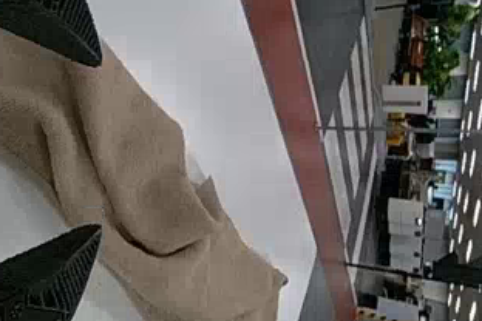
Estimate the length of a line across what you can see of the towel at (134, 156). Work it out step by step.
Actual size ≈ 13.6 cm
Edges: (66, 220), (173, 122)
Size in the image = √((173 − 66)² + (220 − 122)²) = 145 px
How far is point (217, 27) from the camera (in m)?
0.457
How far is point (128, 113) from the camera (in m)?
0.321
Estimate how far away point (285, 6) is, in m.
2.795
